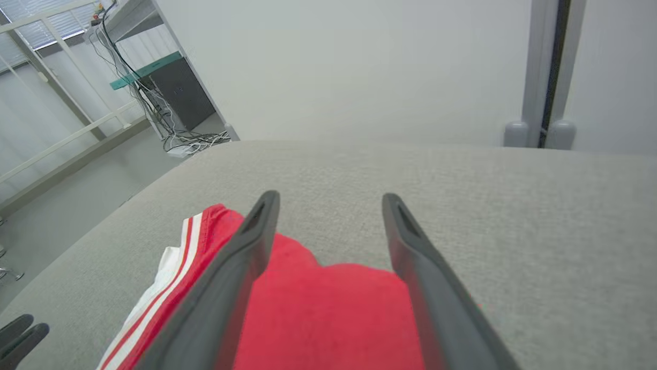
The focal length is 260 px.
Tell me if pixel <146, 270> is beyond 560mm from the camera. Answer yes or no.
No
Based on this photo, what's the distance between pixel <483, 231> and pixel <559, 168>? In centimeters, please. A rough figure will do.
Close to 13cm.
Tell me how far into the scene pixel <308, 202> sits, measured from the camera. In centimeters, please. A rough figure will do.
31cm or so.
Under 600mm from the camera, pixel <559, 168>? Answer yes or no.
Yes
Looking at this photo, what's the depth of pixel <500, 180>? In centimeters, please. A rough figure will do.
Estimated at 26cm.
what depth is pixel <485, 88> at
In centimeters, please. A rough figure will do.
Its depth is about 48cm.
